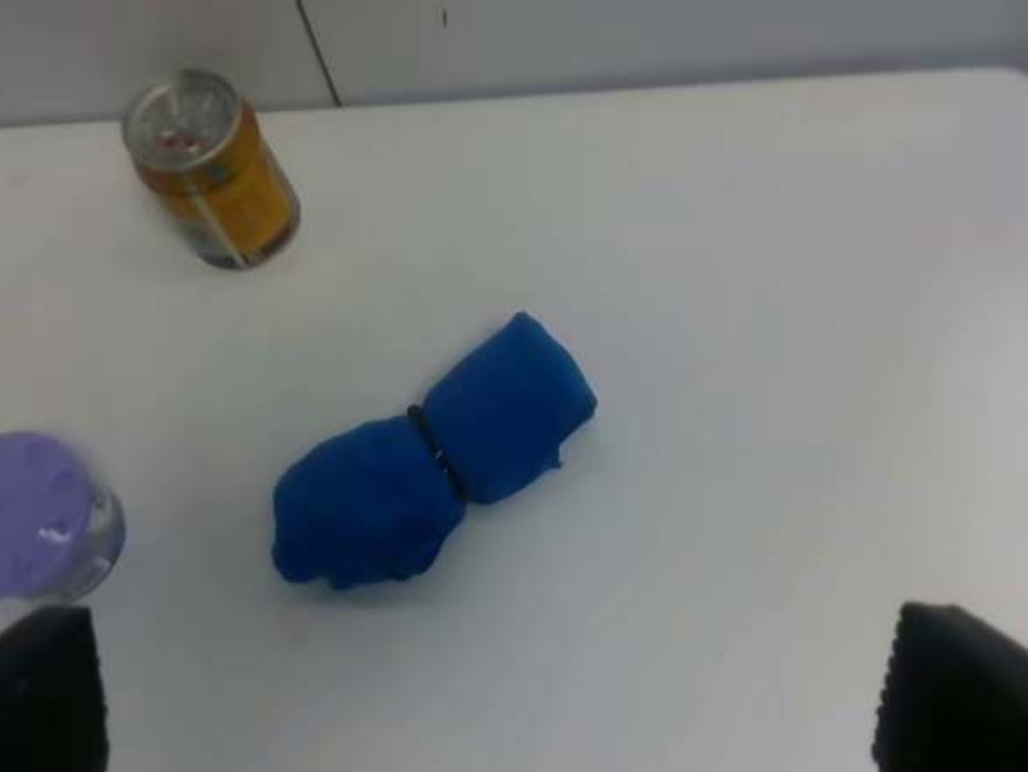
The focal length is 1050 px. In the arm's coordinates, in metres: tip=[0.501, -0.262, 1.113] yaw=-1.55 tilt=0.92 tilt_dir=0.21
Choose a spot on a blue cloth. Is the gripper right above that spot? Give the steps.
Blue cloth: at (435, 451)
Going straight down, the gripper lands: below the picture
Gap right in the picture ≈ -0.078 m
Gap up in the picture ≈ 0.181 m
Picture right, in the arm's axes = (cos(yaw), sin(yaw)) = (cos(-1.55), sin(-1.55)) = (0.021, -1.000)
Picture up, in the arm's axes = (-sin(yaw), cos(yaw)) = (1.000, 0.021)
Move = gap right × picture right + gap up × picture up = -0.078 × (0.021, -1.000) + 0.181 × (1.000, 0.021) = (0.179, 0.082) m
New position = tip + move = (0.501, -0.262) + (0.179, 0.082) = (0.680, -0.180) m
Distance to move = √(0.179² + 0.082²) = 0.197 m
Lined up (within 0.02 m)? 0.197 ≥ 0.02, so no
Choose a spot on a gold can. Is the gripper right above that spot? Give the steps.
Gold can: at (210, 169)
Going straight down, the gripper lands: below the picture
Gap right in the picture ≈ -0.174 m
Gap up in the picture ≈ 0.309 m
Picture right, in the arm's axes = (cos(yaw), sin(yaw)) = (cos(-1.55), sin(-1.55)) = (0.021, -1.000)
Picture up, in the arm's axes = (-sin(yaw), cos(yaw)) = (1.000, 0.021)
Move = gap right × picture right + gap up × picture up = -0.174 × (0.021, -1.000) + 0.309 × (1.000, 0.021) = (0.305, 0.180) m
New position = tip + move = (0.501, -0.262) + (0.305, 0.180) = (0.806, -0.082) m
Distance to move = √(0.305² + 0.180²) = 0.354 m
Lined up (within 0.02 m)? 0.354 ≥ 0.02, so no
